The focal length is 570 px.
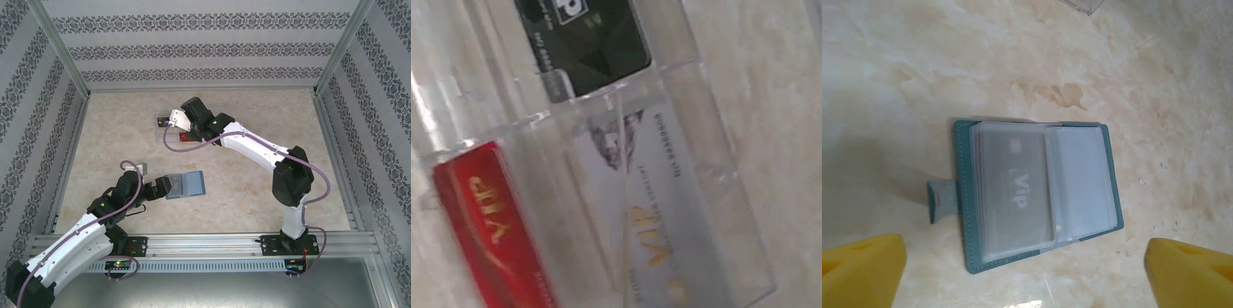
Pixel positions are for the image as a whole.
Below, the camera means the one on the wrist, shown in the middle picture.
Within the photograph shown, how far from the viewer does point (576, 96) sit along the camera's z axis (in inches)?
9.39

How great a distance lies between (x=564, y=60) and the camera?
0.235m

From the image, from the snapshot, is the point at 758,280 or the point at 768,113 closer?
the point at 758,280

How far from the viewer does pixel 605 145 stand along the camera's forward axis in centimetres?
24.3

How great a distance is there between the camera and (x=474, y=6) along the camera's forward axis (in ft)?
0.919

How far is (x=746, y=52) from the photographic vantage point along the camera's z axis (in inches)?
15.02

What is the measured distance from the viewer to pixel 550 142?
0.263 metres

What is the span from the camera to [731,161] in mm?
359

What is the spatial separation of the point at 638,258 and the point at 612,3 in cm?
11.1

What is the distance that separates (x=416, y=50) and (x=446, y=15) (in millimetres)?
24

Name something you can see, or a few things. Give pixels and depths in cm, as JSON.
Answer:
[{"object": "card", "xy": [663, 229], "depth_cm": 24.1}]

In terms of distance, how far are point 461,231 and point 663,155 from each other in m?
0.095

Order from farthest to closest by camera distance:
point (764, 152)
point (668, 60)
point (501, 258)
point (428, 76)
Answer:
point (764, 152) → point (668, 60) → point (428, 76) → point (501, 258)

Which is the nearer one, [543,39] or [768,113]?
[543,39]

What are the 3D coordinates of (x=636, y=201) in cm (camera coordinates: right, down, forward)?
(0.9, 2.1, 24.4)

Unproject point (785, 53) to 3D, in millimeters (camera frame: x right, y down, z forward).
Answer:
(119, -70, 403)

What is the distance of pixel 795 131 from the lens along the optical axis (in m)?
0.397
